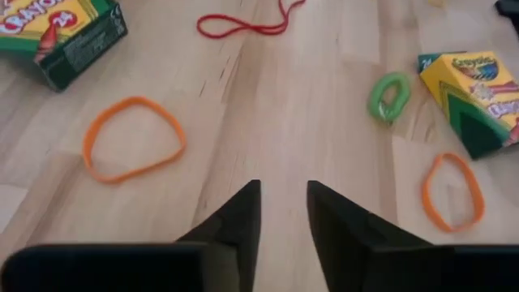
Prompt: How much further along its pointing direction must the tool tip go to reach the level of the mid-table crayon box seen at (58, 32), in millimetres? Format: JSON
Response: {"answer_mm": 82}

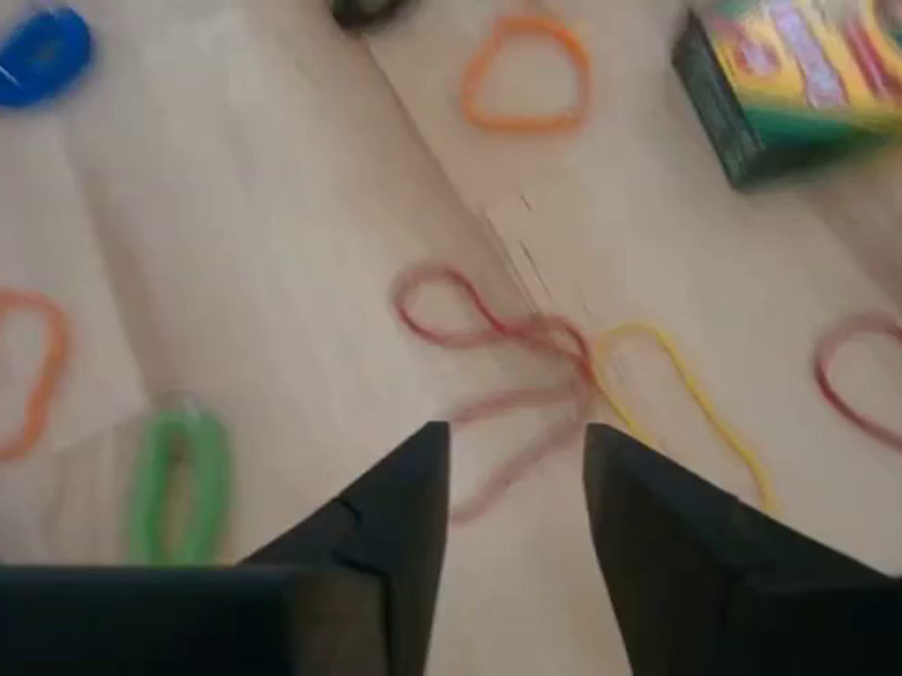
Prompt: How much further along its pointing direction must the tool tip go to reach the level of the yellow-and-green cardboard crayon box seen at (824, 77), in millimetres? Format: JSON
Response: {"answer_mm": 138}

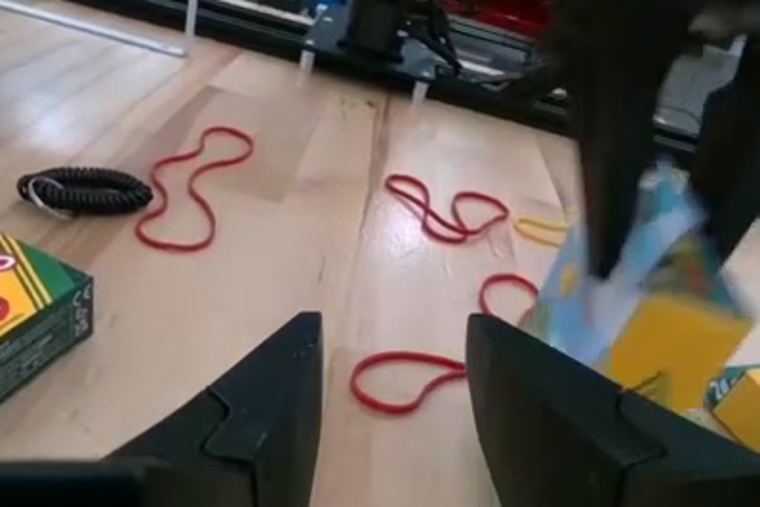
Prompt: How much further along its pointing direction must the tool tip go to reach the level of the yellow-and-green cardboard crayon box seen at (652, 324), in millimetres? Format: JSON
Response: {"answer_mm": 42}

